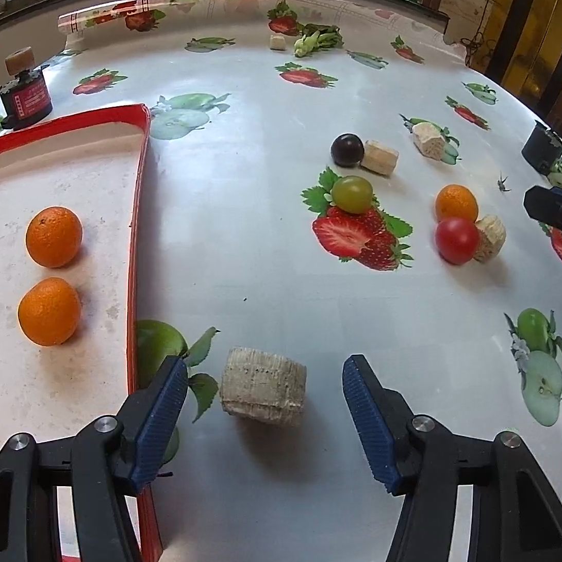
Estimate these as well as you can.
[request] If you cut the photo vertically between the red fruit @ x=341, y=237 and the tomato @ x=456, y=237, would the tomato @ x=456, y=237 be on the left-hand piece?
A. no
B. yes
[reply] A
[request] Suppose the image is cut in two down the middle and only the left piece is saved. Is the tomato @ x=456, y=237 in the saved piece?
A. yes
B. no
[reply] B
[request] Which way, left or right, should you tell someone standing behind the camera and facing the same way to turn so the small orange @ x=54, y=230 is straight ahead?
A. right
B. left
[reply] B
[request] After mirroring the image horizontally, which of the two has the larger x coordinate, the red fruit @ x=341, y=237 or the small orange @ x=54, y=230?
A. the red fruit
B. the small orange
[reply] B
